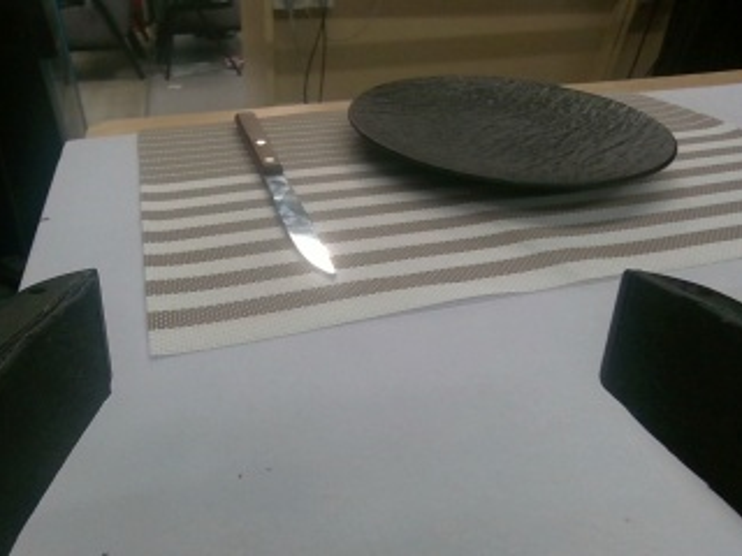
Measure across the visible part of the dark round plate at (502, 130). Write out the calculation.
True size ≈ 20.1 cm
Edges: (349, 111), (675, 152)
Apparent size = √((675 − 349)² + (152 − 111)²) = 329 px
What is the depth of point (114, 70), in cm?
302.3
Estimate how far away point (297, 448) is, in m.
0.160
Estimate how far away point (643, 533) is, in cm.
13.8
